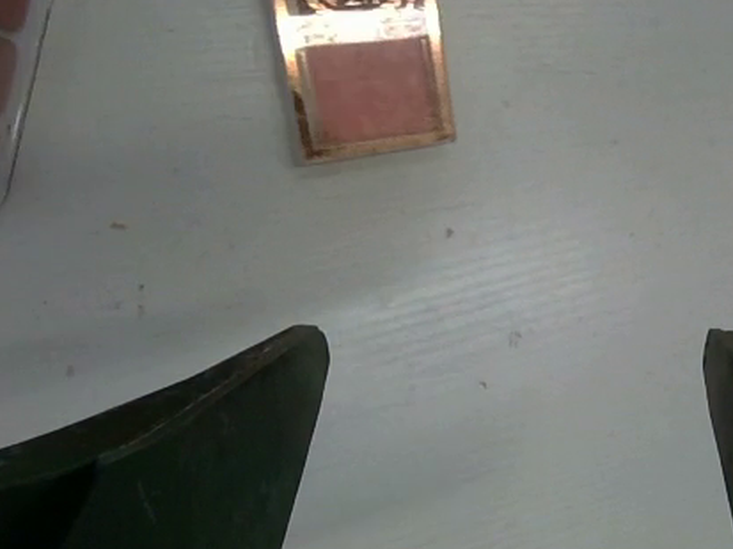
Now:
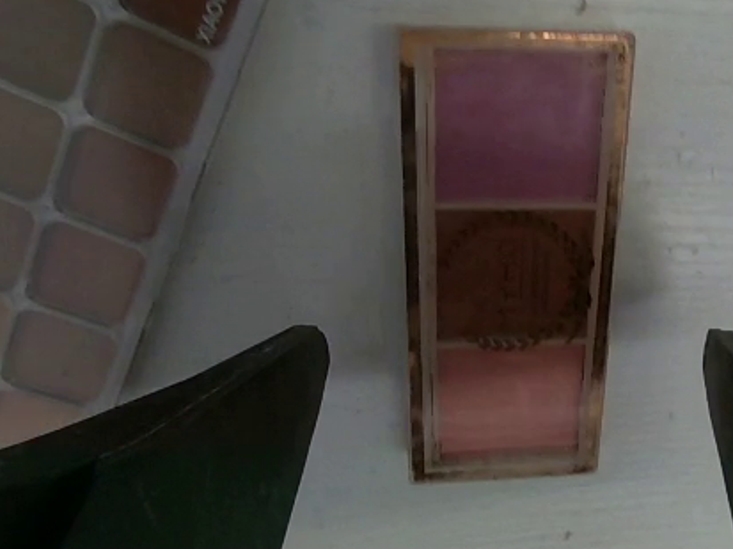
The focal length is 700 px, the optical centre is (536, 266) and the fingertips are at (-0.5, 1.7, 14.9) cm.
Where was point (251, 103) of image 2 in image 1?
out of view
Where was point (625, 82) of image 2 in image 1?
out of view
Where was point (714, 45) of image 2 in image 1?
out of view
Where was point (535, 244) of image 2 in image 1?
out of view
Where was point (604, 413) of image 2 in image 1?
[451, 91]
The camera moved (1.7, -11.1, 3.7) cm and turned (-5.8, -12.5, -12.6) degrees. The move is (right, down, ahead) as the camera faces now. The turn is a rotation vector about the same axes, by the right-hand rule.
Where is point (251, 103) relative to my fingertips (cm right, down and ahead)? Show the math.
Same point in image 1: out of view, so can't triangulate
Depth by eye ≈ 13.9 cm
Right of the camera = (x - centre x) · depth / focal length = (251 - 536) · 13.9 / 700 = -5.7 cm
Down from the camera = (y - centre y) · depth / focal length = (103 - 266) · 13.9 / 700 = -3.2 cm
Offset = (right, down, depth) - fingertips = (-5.7, -3.2, 13.9) - (-0.5, 1.7, 14.9) = (-5.2, -4.9, -1.0) cm
Between the fingers? no
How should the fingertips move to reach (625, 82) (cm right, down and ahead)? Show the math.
Same point in image 1: out of view, so can't triangulate
Depth by eye ≈ 14.6 cm
Right of the camera = (x - centre x) · depth / focal length = (625 - 536) · 14.6 / 700 = 1.9 cm
Down from the camera = (y - centre y) · depth / focal length = (82 - 266) · 14.6 / 700 = -3.8 cm
Offset = (right, down, depth) - fingertips = (1.9, -3.8, 14.6) - (-0.5, 1.7, 14.9) = (2.4, -5.5, -0.3) cm
Between the fingers? no
